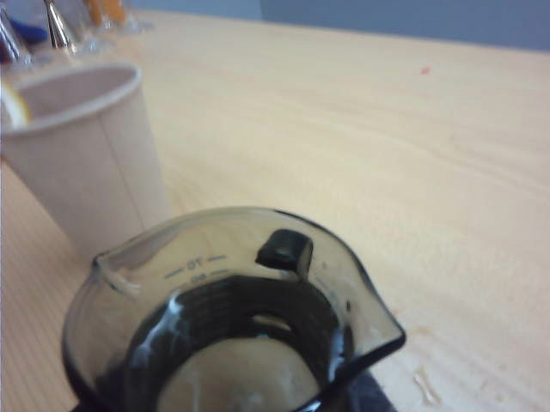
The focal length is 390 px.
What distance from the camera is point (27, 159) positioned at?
16.3 cm

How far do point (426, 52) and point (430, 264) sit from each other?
0.32 meters

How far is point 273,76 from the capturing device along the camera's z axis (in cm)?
43.3

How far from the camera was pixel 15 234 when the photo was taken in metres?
0.26

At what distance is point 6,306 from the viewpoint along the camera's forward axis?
8.21 inches

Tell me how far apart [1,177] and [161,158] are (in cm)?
14.1

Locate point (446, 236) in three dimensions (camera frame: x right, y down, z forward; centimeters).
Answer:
(8.7, 1.7, 20.5)

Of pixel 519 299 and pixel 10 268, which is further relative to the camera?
pixel 10 268

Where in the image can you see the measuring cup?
[225,304]

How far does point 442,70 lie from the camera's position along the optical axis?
379 mm

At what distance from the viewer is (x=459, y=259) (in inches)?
7.54

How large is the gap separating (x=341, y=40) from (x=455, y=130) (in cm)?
27.0

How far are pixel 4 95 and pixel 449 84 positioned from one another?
33.2 centimetres

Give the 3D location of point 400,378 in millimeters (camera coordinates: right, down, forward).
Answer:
(46, 66, 150)

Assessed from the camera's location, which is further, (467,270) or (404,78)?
(404,78)

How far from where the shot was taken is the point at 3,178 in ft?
1.08

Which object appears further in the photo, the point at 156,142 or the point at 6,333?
the point at 156,142

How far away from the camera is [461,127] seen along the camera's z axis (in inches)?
11.40
